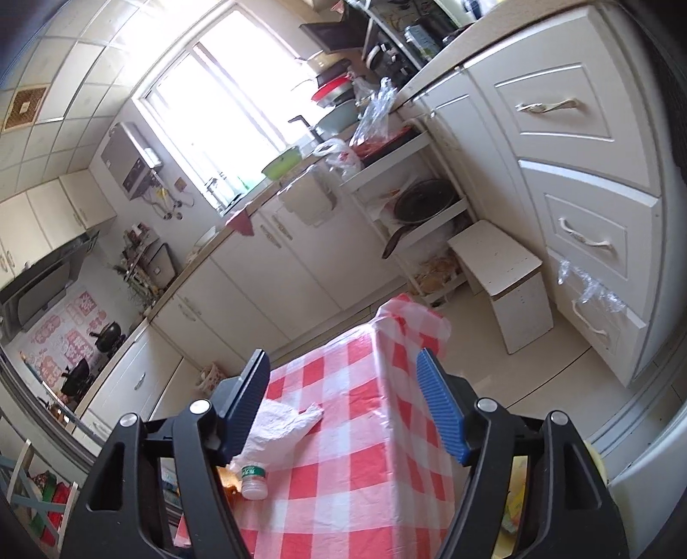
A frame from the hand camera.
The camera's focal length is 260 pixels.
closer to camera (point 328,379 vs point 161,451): point 161,451
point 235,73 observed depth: 49.3 inches
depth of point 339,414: 14.7 inches
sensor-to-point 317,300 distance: 52.6 inches
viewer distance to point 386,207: 39.7 inches
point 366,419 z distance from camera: 13.2 inches
